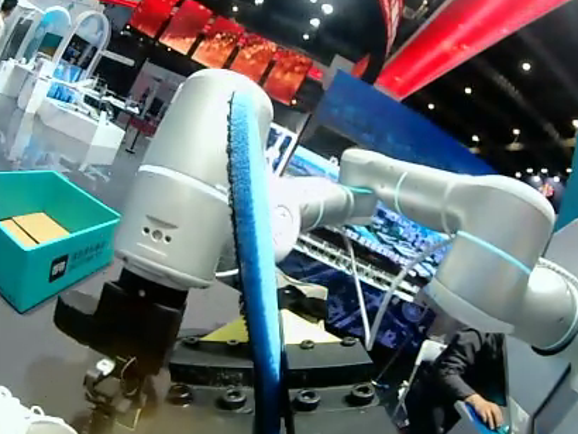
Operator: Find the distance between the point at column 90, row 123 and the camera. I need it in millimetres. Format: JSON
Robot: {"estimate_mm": 3925}
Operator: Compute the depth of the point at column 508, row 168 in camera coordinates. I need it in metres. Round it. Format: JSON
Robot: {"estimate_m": 6.06}
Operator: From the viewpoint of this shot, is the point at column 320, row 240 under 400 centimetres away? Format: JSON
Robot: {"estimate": true}
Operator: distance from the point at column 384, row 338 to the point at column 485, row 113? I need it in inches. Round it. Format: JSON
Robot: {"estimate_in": 227}
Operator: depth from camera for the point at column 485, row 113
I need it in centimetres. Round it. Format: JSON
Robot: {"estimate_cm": 540}
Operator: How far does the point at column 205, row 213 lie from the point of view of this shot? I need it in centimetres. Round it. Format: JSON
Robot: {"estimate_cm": 22}
